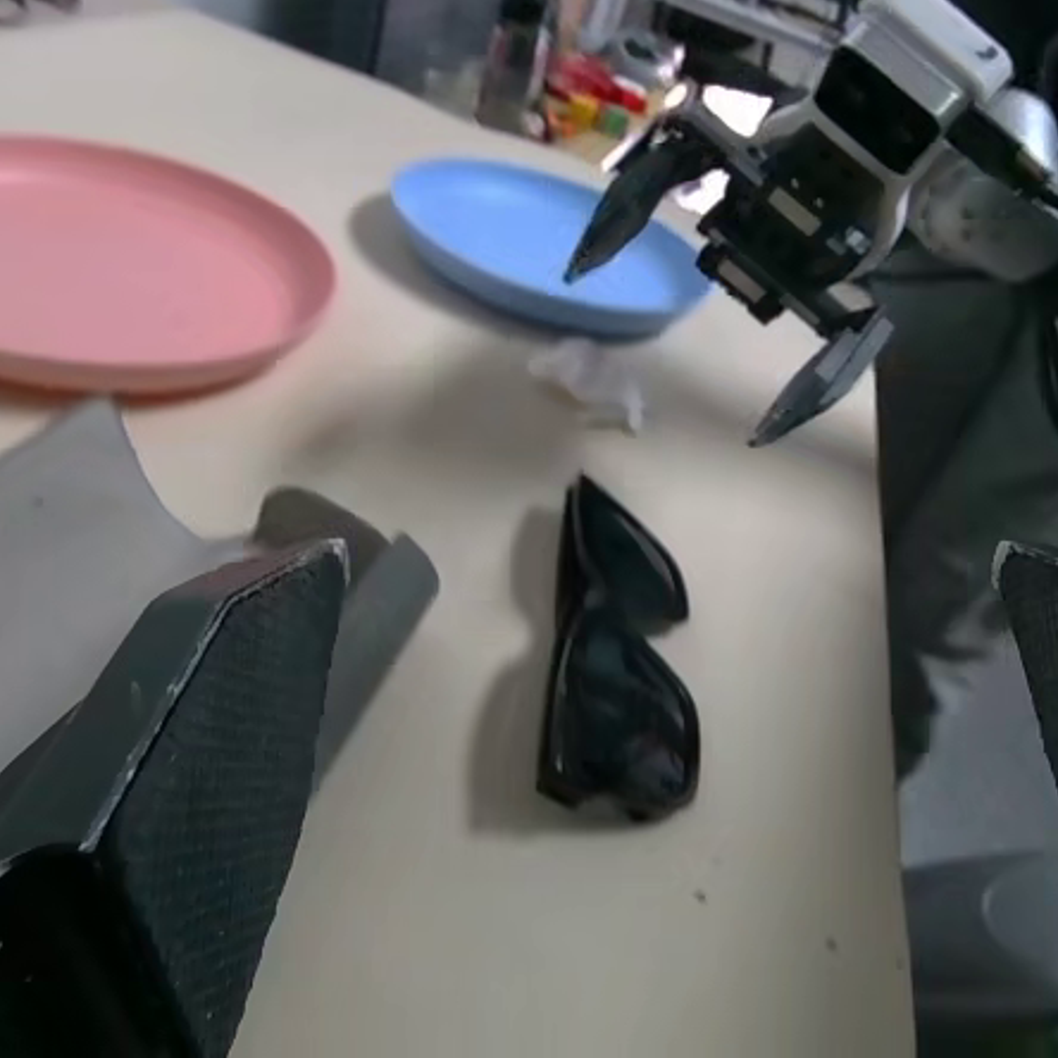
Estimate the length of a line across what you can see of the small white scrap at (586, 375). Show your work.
Physical size ≈ 5.6 cm
Opposite edges: (552, 345), (642, 424)
Size in pixels = √((642 − 552)² + (424 − 345)²) = 120 px
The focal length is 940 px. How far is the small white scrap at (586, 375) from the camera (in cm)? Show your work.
Distance from the camera = focal length × physical size / size in pixels = 940 × 5.6 / 120 = 43.9 cm
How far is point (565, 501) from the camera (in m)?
0.34
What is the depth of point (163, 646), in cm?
7.0
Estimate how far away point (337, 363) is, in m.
0.40
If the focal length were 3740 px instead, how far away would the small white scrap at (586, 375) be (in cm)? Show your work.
Distance from the camera = focal length × physical size / size in pixels = 3740 × 5.6 / 120 = 174.5 cm
